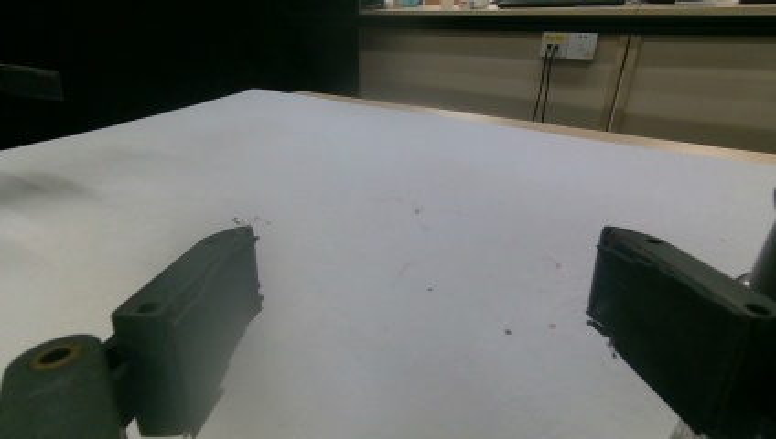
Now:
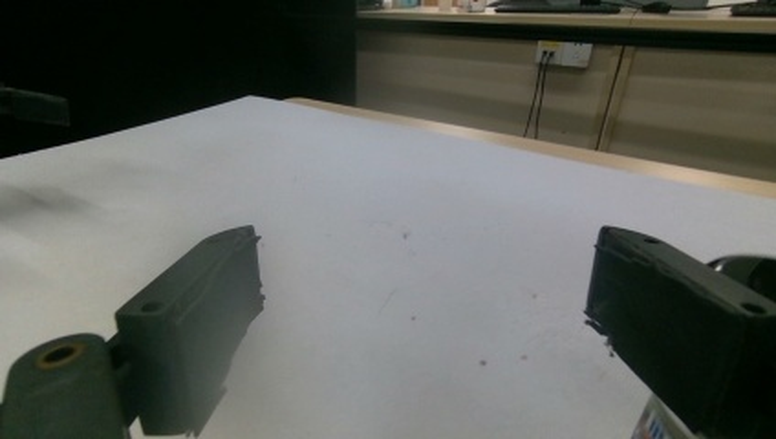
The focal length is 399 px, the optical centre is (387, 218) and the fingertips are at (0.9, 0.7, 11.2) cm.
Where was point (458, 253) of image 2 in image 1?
[473, 226]
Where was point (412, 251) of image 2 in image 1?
[425, 226]
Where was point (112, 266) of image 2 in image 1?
[113, 247]
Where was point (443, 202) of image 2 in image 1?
[456, 179]
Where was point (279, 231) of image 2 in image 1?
[285, 211]
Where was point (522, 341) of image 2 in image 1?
[549, 309]
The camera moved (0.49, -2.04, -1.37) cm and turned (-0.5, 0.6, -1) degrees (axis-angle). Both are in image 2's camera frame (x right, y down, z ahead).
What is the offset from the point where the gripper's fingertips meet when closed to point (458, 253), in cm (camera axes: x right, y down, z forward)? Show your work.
In image 1: (473, 226)
Lens distortion: small
Without the rotation = (473, 226) rotated by (0.5, -0.6, 1) degrees = (469, 224)
Shift in y = 224 - 253 = -29 px
Pixels from centre = 224 - 218 = 6 px
Depth = (focal length × move down - pixels from centre × move ahead) / shift = (399 × (-2.04) - 6 × (-1.37)) / (-29) = (-813.96 - (-8.22)) / (-29) = -805.74 / (-29) = 27.8 cm
Right of the camera = (x - centre x) × depth / focal length = (458 - 387) × 27.8 / 399 = 4.9 cm
Down from the camera = (y - centre y) × depth / focal length = (253 - 218) × 27.8 / 399 = 2.4 cm
From the fingertips = (right, down, depth) - fingertips = (4.9, 2.4, 27.8) - (0.9, 0.7, 11.2) = (4.0, 1.7, 16.6) cm
Between the fingers? no
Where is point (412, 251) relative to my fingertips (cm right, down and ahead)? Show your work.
In image 1: (425, 226)
Lens distortion: small
Without the rotation = (425, 226) rotated by (0.5, -0.6, 1) degrees = (421, 223)
Shift in y = 223 - 251 = -28 px
Pixels from centre = 223 - 218 = 5 px
Depth = (focal length × move down - pixels from centre × move ahead) / shift = (399 × (-2.04) - 5 × (-1.37)) / (-28) = (-813.96 - (-6.85)) / (-28) = -807.11 / (-28) = 28.8 cm
Right of the camera = (x - centre x) × depth / focal length = (412 - 387) × 28.8 / 399 = 1.8 cm
Down from the camera = (y - centre y) × depth / focal length = (251 - 218) × 28.8 / 399 = 2.4 cm
From the fingertips = (right, down, depth) - fingertips = (1.8, 2.4, 28.8) - (0.9, 0.7, 11.2) = (0.9, 1.7, 17.6) cm
Between the fingers? no
